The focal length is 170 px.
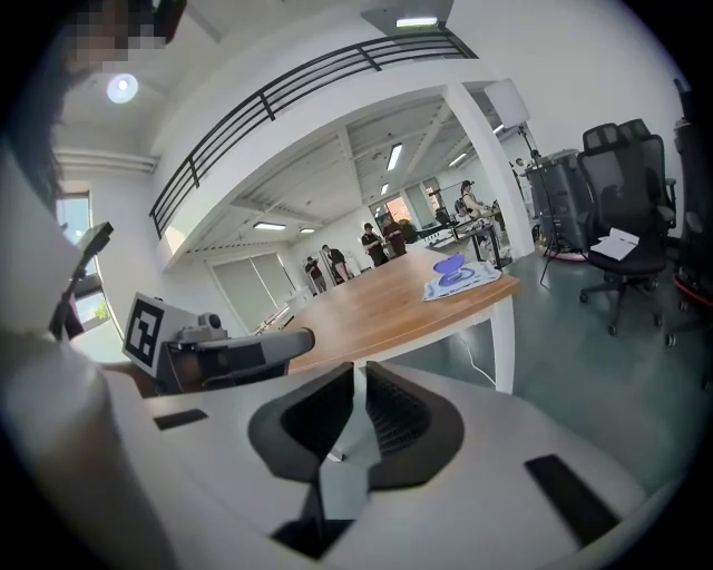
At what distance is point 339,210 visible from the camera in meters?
4.859

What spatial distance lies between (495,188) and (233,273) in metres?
5.766

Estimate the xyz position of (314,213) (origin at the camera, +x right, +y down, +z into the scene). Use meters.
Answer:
(-1.300, -2.032, 4.738)

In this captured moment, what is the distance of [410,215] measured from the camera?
4833mm

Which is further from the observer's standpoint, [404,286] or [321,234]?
[321,234]

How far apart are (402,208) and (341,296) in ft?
15.334

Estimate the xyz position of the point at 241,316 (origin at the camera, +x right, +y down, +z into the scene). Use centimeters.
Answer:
(-300.6, 91.4, 377.4)

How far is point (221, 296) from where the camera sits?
11.105 ft

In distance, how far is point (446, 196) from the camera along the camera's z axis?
4635 mm

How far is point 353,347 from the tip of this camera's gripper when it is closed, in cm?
37.1

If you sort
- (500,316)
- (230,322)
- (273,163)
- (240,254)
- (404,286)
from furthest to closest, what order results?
(240,254), (230,322), (273,163), (404,286), (500,316)

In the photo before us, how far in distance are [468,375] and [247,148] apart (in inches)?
124.88

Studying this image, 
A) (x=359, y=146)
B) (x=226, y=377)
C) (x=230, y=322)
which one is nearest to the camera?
(x=226, y=377)

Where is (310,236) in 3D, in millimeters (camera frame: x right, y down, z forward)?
(-1576, -1467, 5311)

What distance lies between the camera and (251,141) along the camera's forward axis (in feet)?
5.048

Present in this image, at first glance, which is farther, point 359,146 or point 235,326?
point 235,326

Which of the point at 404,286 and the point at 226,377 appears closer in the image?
the point at 226,377

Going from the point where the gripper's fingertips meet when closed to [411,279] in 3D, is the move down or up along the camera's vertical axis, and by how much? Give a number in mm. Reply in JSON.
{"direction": "up", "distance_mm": 58}

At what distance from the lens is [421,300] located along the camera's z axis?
1.691 feet

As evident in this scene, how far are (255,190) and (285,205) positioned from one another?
1240 mm

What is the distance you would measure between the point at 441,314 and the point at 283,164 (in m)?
2.913

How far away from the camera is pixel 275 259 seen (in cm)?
571.2

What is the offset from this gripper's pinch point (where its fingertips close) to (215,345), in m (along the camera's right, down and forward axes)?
(-0.113, 0.001, 0.005)

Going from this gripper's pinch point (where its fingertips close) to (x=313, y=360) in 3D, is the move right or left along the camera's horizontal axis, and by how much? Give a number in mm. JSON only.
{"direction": "left", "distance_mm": 132}

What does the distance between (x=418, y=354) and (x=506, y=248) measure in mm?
1992

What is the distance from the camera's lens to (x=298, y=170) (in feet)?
8.262

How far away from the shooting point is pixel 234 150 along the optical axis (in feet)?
5.398
